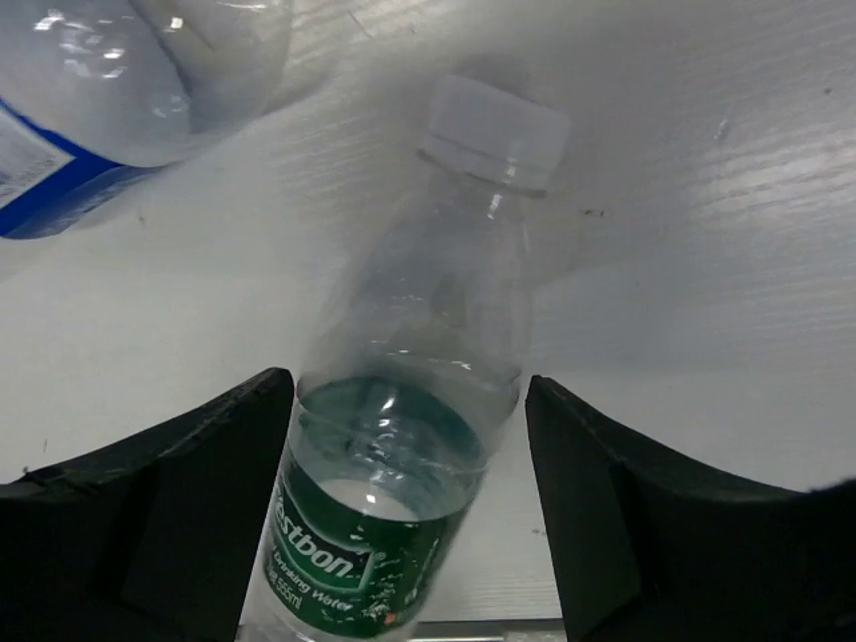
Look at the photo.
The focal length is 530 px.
Would moving the gripper left in the camera's view bring it closer to the blue-labelled bottle at pixel (67, 135)?
yes
A person stands opposite the camera, facing it. Is 'reach left from the blue-labelled bottle at pixel (67, 135)' the right advice for getting the green-labelled bottle at pixel (388, 535)?
yes
